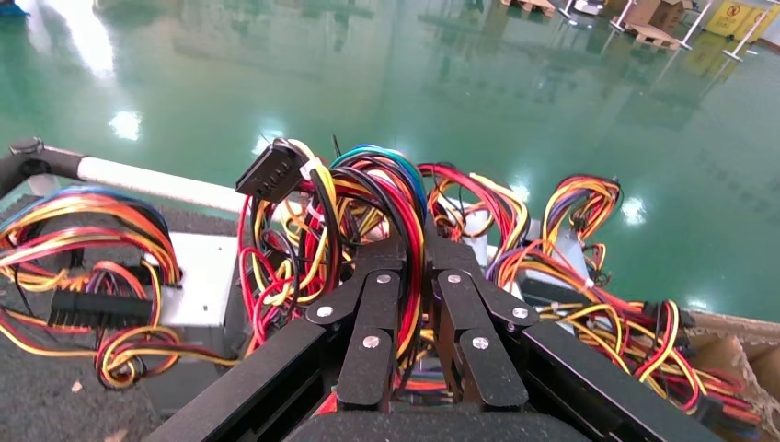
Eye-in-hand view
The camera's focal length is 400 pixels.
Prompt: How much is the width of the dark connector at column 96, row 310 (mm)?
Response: 21 mm

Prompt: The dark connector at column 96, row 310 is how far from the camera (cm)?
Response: 23.7 cm

